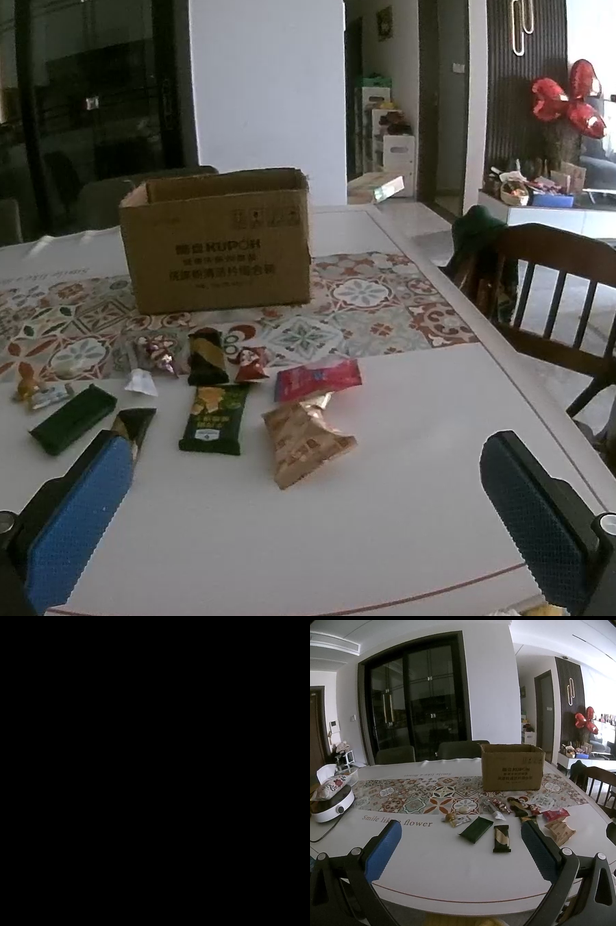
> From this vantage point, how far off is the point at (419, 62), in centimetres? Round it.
311
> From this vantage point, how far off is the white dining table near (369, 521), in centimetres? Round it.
26
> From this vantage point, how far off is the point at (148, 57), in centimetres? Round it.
140
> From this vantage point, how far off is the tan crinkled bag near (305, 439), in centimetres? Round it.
30
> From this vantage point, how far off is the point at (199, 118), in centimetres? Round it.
147
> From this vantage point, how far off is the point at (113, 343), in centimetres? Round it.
47
